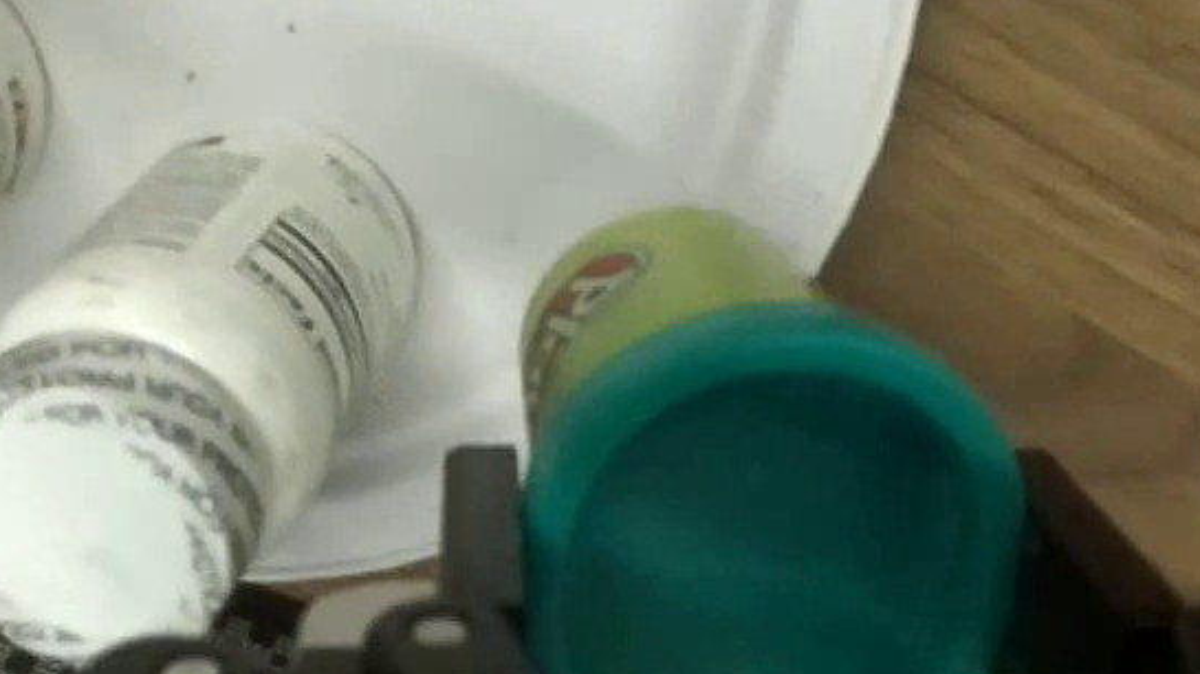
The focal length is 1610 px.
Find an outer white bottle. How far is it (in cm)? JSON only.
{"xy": [199, 368], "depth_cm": 19.4}
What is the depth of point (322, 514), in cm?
26.5
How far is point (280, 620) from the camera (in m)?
0.29
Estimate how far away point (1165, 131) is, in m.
0.23
